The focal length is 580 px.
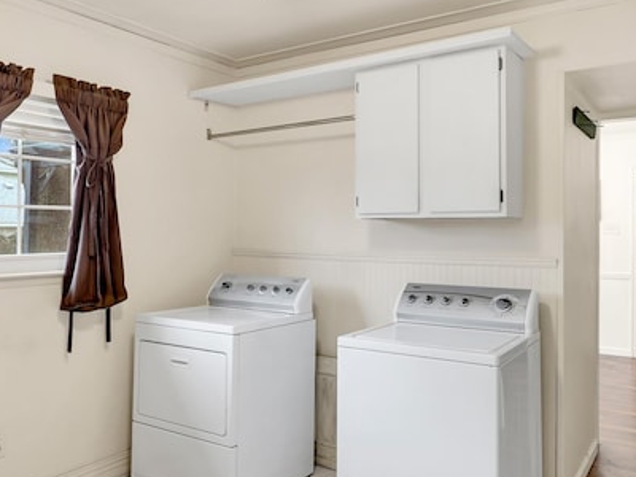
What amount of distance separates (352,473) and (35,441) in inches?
57.6

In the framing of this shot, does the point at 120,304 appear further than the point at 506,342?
Yes

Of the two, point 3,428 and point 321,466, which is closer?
point 3,428

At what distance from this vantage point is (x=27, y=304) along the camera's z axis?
2.64 m

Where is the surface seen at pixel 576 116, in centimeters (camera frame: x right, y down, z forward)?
(125, -59, 276)

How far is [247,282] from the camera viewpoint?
10.7 ft

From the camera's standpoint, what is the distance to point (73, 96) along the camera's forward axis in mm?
2730

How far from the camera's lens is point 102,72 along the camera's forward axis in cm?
293

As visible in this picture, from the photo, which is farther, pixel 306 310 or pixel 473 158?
pixel 306 310

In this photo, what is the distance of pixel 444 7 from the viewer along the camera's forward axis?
2.68m

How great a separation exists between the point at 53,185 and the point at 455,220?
6.42ft

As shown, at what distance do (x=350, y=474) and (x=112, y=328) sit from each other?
1437 mm

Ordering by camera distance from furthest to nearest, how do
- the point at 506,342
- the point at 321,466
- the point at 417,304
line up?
1. the point at 321,466
2. the point at 417,304
3. the point at 506,342

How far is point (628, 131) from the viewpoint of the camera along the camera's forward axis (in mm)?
5570

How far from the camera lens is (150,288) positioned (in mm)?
3162

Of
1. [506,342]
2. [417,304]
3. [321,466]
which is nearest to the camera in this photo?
[506,342]

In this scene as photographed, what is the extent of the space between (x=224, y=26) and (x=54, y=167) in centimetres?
110

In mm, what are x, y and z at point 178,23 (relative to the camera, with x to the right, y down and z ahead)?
(-702, -1092, 2962)

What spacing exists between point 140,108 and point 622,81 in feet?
7.94

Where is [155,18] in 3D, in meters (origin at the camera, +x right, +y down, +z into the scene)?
(-0.81, -1.09, 2.90)

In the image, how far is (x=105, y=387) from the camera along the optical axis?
9.77 ft

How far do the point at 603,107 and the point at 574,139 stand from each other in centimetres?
61

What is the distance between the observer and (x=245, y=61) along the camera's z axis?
3.52 meters
